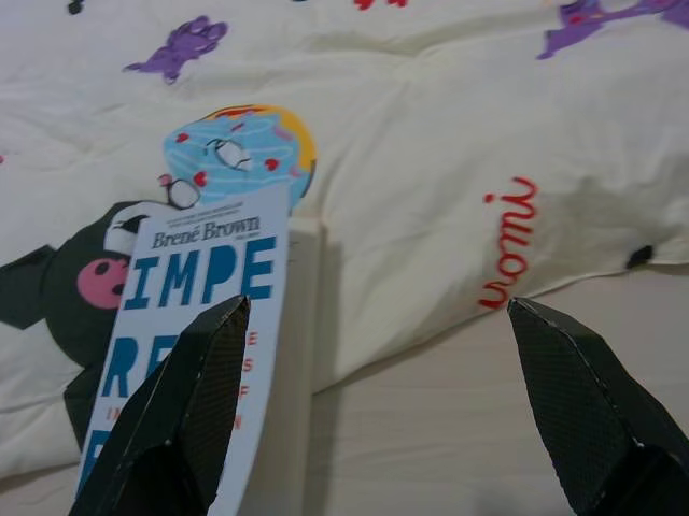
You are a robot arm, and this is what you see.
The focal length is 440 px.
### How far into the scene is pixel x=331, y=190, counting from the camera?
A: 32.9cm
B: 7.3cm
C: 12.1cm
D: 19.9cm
A

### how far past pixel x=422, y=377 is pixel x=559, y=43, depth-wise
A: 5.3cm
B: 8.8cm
A

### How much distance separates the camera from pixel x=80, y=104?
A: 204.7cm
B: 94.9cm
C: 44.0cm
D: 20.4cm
C

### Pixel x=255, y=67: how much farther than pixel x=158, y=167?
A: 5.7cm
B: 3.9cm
A

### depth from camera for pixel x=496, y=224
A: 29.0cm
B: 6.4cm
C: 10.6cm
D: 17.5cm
A

